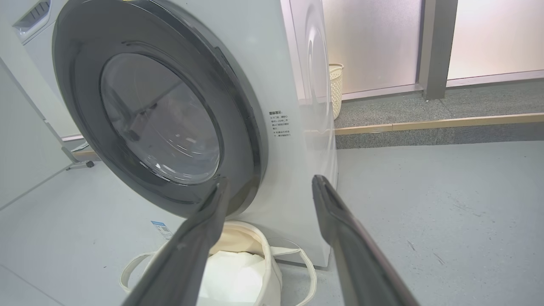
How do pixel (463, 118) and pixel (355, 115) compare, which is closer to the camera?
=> pixel (463, 118)
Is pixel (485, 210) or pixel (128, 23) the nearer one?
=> pixel (128, 23)
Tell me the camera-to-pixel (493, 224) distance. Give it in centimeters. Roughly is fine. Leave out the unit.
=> 58
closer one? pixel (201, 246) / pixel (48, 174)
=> pixel (201, 246)
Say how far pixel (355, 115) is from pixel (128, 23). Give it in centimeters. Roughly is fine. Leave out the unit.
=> 103
